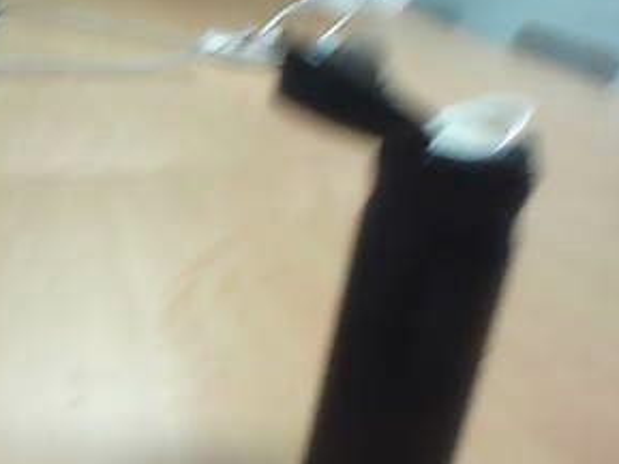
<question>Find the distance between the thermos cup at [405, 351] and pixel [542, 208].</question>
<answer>0.79 m</answer>
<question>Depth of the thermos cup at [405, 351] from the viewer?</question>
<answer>0.39 m</answer>
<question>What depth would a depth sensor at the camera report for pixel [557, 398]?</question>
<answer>0.68 m</answer>
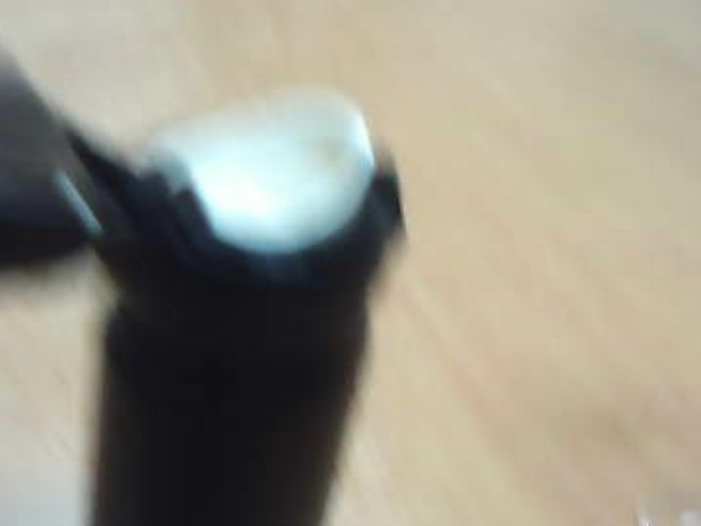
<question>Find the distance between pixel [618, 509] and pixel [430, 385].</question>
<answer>0.12 m</answer>
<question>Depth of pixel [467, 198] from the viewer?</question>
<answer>0.72 m</answer>
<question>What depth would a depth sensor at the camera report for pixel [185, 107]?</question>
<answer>0.82 m</answer>
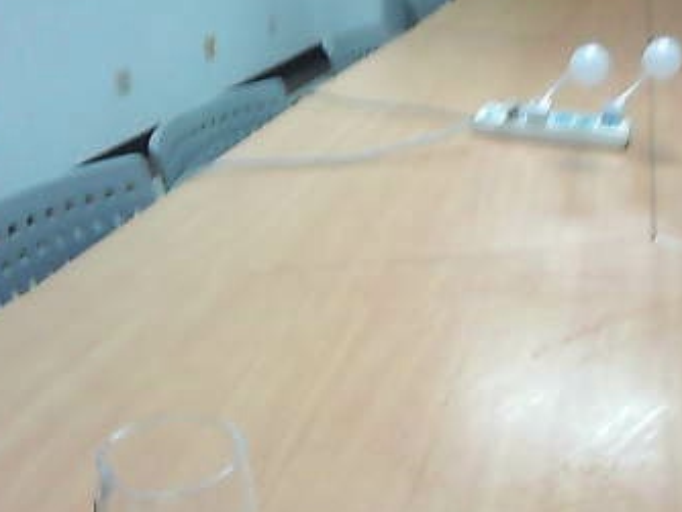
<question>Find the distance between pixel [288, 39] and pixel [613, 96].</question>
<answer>3.71 m</answer>
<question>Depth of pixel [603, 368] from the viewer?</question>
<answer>0.90 m</answer>
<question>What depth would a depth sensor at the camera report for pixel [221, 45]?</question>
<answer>4.76 m</answer>
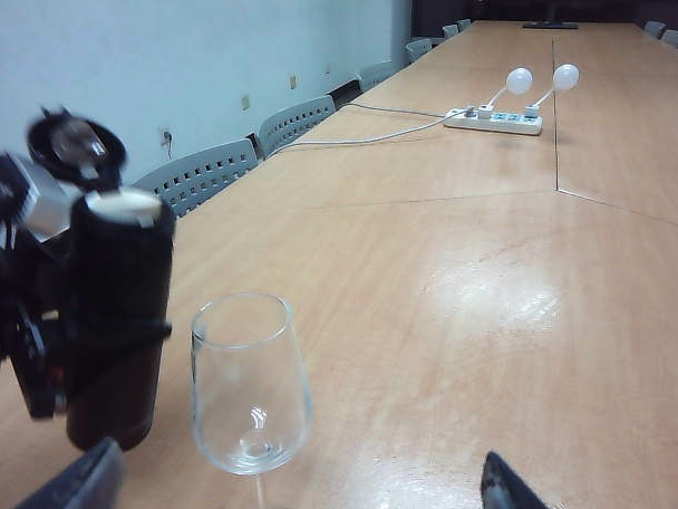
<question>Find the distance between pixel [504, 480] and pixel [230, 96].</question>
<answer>3.80 m</answer>
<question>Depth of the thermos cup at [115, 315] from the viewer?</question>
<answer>0.33 m</answer>
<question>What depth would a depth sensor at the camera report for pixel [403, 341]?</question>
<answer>0.64 m</answer>
